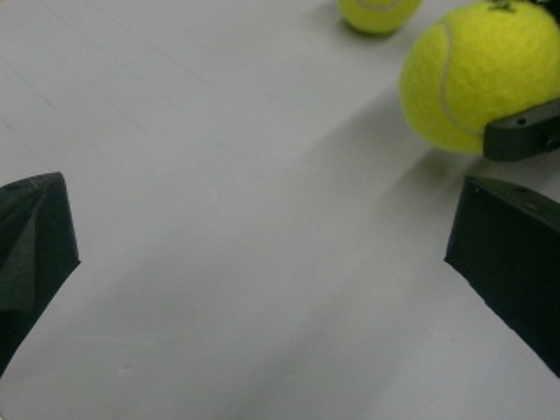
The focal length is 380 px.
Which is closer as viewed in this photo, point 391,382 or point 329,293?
point 391,382

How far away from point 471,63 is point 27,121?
0.256m

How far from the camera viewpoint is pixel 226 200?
0.215m

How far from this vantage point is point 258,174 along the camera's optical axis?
22.7 centimetres

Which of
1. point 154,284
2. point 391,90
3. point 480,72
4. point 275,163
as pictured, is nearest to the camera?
point 480,72

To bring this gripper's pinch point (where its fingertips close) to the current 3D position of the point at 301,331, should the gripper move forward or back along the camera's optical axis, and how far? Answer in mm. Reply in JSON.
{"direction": "forward", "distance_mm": 70}

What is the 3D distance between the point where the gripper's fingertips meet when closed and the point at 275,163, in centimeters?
12.8

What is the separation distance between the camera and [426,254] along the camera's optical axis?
8.13 inches

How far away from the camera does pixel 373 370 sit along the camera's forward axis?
0.171m

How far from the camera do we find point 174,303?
0.585ft

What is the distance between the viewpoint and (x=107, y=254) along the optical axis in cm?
18.9

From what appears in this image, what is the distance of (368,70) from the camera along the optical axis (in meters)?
0.290

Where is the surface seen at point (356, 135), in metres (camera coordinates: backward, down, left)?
(-0.252, -0.048, -0.049)

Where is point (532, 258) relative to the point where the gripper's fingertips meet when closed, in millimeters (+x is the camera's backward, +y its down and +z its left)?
(36, 13, -50)

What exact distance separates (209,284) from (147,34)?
224mm

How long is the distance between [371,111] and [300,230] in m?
0.110

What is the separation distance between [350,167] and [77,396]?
18.5cm

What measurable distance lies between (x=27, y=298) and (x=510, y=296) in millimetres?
90

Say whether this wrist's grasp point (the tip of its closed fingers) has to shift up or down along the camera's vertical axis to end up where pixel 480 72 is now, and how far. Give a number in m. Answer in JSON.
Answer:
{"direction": "up", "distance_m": 0.051}

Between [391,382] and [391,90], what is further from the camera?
[391,90]

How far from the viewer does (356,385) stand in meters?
0.167

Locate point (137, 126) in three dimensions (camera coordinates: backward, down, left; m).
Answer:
(-0.240, -0.054, 0.093)

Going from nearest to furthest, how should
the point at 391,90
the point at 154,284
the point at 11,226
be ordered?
the point at 11,226 < the point at 154,284 < the point at 391,90

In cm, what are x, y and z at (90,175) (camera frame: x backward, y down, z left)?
(-21.5, -2.0, 11.3)

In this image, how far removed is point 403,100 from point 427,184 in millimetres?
65

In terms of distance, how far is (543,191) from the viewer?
0.238 meters

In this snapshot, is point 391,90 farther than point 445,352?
Yes
